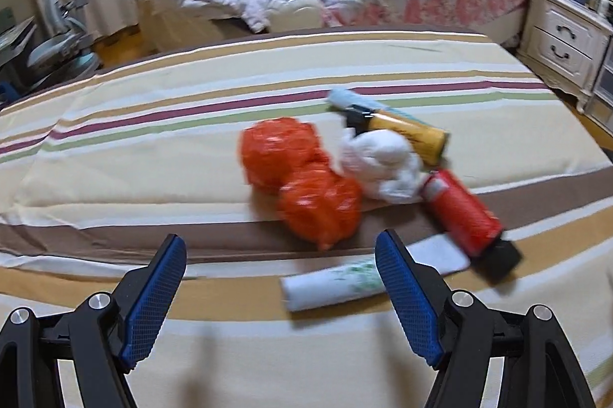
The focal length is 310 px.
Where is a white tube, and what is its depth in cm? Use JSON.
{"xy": [336, 281], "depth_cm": 12.5}
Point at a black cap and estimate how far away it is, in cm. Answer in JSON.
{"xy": [499, 260], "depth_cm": 11.6}
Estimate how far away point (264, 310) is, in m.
0.132
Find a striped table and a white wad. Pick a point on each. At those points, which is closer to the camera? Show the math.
Striped table: pixel (125, 174), depth ≈ 20.6 cm
White wad: pixel (381, 164), depth ≈ 15.3 cm
Depths: 15.3 < 20.6
Closer: white wad
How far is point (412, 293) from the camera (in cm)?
7.9
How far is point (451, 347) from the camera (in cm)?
5.6
